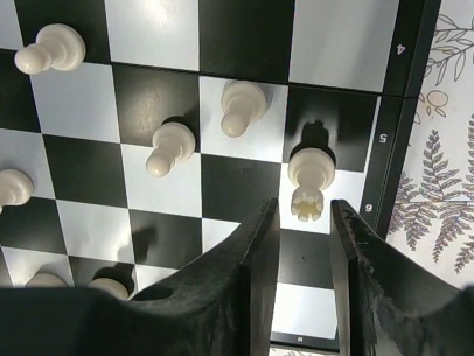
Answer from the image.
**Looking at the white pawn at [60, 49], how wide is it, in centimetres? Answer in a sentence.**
For the white pawn at [60, 49], the width is 2.2 centimetres.

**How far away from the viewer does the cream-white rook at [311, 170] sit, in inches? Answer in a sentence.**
The distance between the lens and the cream-white rook at [311, 170] is 6.3 inches.

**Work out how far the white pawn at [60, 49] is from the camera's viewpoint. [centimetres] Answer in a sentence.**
From where the picture was taken, the white pawn at [60, 49] is about 15.0 centimetres away.

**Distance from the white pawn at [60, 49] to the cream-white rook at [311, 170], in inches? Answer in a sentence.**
Taking depth into account, the cream-white rook at [311, 170] and the white pawn at [60, 49] are 3.7 inches apart.

